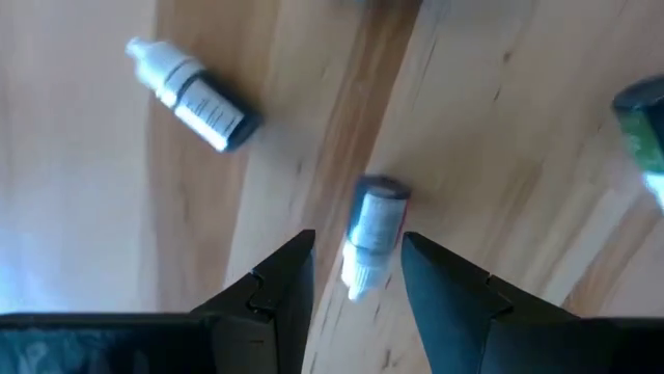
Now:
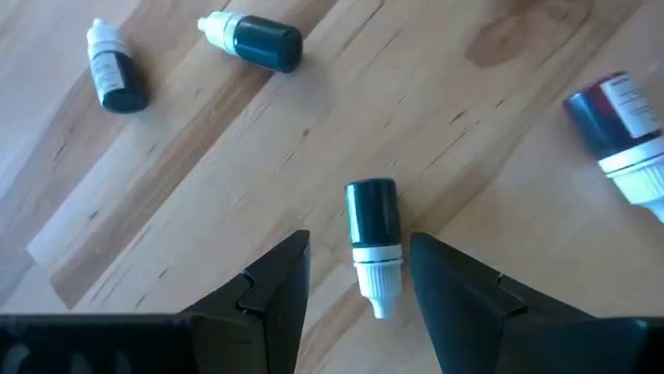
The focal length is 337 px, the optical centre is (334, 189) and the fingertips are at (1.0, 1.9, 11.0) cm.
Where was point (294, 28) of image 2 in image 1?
out of view
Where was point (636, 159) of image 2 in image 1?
out of view
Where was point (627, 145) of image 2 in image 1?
out of view
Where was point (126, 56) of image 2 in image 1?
[209, 74]
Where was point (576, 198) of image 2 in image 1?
out of view
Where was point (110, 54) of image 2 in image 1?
[198, 81]
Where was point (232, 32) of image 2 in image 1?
out of view
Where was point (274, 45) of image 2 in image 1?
out of view
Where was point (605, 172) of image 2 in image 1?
out of view
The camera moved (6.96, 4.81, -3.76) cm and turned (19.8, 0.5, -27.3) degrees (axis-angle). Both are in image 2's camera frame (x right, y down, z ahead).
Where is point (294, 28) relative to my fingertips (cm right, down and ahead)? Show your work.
Same point in image 1: out of view, so can't triangulate
Estimated depth ≈ 14.0 cm
Right of the camera = (x − centre x) × depth / focal length = (294 − 334) × 14.0 / 337 = -1.7 cm
Down from the camera = (y − centre y) × depth / focal length = (28 − 189) × 14.0 / 337 = -6.7 cm
Offset = (right, down, depth) − fingertips = (-1.7, -6.7, 14.0) − (1.0, 1.9, 11.0) = (-2.7, -8.6, 3.0) cm
Between the fingers? no
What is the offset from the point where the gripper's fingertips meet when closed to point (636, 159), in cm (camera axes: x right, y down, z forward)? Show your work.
Same point in image 1: out of view, so can't triangulate
Estimated depth ≈ 10.2 cm
Right of the camera ≈ 9.3 cm
Down from the camera ≈ -0.9 cm
Offset = (right, down, depth) − fingertips = (9.3, -0.9, 10.2) − (1.0, 1.9, 11.0) = (8.3, -2.8, -0.8) cm
Between the fingers? no
